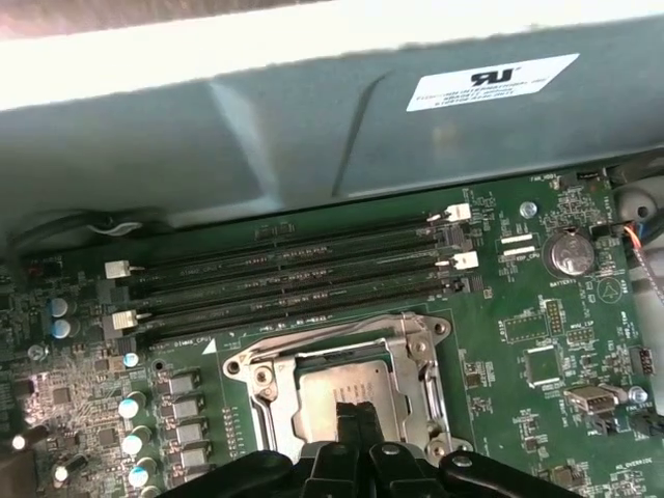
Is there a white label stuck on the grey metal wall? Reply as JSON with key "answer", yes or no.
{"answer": "yes"}
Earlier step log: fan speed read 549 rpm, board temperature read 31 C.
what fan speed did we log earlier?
549 rpm
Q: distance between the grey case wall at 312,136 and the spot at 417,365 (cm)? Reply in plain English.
The distance of the grey case wall at 312,136 from the spot at 417,365 is about 12.1 centimeters.
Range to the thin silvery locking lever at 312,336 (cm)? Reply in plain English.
The z-distance from the camera to the thin silvery locking lever at 312,336 is 18.1 centimeters.
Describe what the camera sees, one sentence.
A black gripper is over a green circuit board with a processor socket and memory slots, mounted next to a grey metal wall.
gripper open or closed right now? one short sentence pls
The gripper looks closed.
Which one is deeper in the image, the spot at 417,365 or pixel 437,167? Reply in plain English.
Checking pixel 437,167 against the spot at 417,365, the farther from the camera turns out to be the spot at 417,365.
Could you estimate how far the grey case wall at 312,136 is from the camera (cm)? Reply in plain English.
Measured from the camera, the grey case wall at 312,136 is 9.6 centimeters away.
